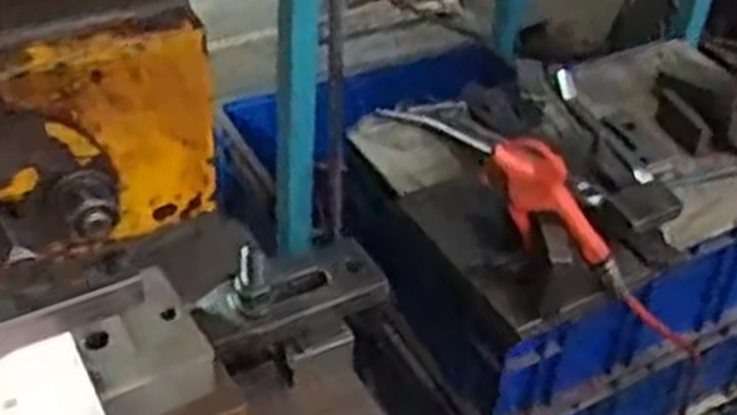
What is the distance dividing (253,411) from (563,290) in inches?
13.25

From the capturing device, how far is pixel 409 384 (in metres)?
1.119

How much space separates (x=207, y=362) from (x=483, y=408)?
1.713ft

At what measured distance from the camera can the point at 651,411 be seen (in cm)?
121.5

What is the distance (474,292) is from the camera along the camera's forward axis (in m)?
0.936

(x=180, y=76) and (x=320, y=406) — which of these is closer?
(x=180, y=76)

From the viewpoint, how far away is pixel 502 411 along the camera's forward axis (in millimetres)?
1014

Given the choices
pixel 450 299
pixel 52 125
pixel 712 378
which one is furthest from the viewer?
pixel 712 378

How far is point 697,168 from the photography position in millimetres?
1076

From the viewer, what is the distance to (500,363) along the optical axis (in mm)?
986

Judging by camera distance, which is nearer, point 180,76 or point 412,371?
point 180,76

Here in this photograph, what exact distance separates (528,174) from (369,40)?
3.786 feet

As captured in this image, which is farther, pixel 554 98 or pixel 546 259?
pixel 554 98

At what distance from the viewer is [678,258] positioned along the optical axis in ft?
3.305

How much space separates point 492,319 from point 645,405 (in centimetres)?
36.3

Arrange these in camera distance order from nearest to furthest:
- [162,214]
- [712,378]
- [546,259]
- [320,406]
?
[162,214], [320,406], [546,259], [712,378]

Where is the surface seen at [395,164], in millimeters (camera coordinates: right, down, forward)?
(27, -41, 1006)

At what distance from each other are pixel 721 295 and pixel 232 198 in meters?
0.648

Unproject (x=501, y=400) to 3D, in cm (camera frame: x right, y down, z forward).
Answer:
(13.0, 18.8, 100.8)

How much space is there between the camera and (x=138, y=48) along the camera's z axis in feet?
1.231

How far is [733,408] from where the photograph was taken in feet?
4.323

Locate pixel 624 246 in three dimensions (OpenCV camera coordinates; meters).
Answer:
(0.234, 0.035, 0.936)

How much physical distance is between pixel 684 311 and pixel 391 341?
0.312m
